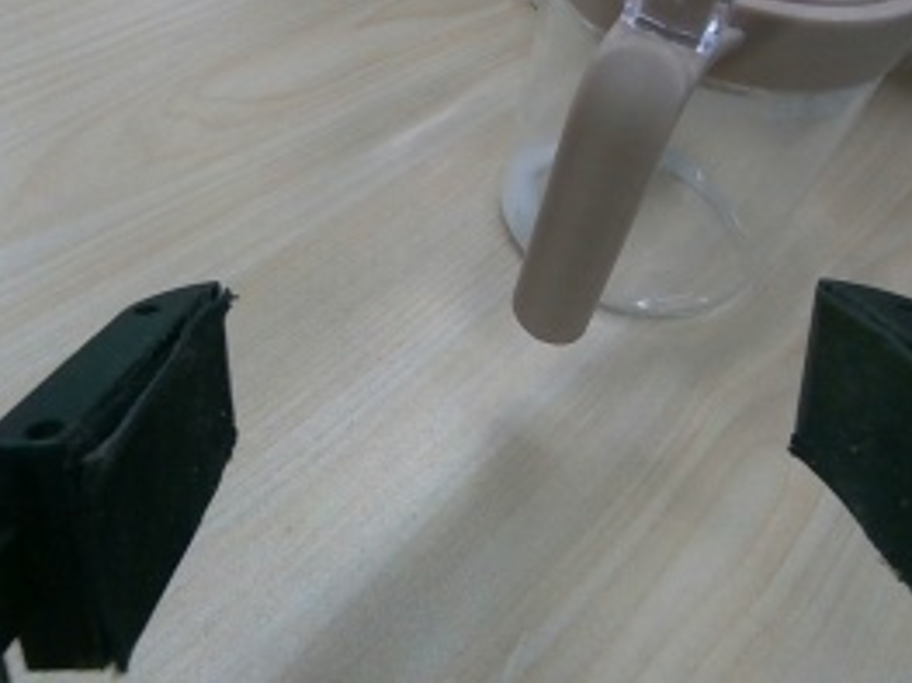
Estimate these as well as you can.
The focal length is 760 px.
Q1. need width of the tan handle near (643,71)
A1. Approximately 1.6 cm

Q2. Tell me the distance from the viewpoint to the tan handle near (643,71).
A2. Approximately 12.4 cm

